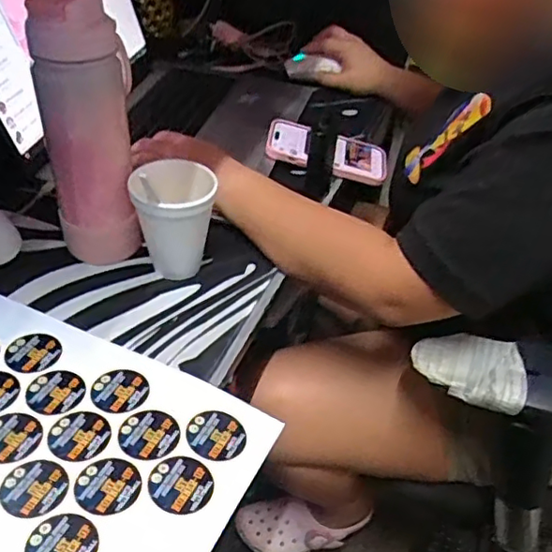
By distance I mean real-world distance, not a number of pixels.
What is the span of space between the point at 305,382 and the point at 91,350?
0.916 ft

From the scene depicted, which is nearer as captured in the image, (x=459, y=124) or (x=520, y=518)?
(x=459, y=124)

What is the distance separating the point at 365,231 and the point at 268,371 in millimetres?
223

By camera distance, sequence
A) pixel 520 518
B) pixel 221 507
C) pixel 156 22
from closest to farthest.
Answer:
1. pixel 221 507
2. pixel 520 518
3. pixel 156 22

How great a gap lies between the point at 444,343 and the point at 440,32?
755mm

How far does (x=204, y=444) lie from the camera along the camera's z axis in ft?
1.406

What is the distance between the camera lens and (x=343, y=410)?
0.681 meters

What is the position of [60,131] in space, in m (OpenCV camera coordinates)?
(-0.186, -0.120, 0.520)

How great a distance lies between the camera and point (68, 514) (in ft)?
1.215

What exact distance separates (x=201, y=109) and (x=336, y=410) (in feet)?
1.801

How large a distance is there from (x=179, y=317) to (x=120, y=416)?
0.387ft

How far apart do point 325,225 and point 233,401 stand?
0.635 ft

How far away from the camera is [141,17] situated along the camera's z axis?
3.109 ft

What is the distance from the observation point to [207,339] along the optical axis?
514 millimetres

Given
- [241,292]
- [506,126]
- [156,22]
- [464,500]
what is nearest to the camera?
[506,126]

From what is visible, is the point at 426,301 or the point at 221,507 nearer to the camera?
the point at 221,507

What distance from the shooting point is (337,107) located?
0.888 metres

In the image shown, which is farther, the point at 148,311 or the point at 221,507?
the point at 148,311

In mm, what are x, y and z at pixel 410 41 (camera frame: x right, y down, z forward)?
(242, -413, 1159)

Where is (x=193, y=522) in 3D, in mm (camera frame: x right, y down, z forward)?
(-56, 169, 376)

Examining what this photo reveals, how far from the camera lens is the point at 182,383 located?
1.545 feet

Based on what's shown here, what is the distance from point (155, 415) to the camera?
0.442m

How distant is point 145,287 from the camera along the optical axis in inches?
22.14
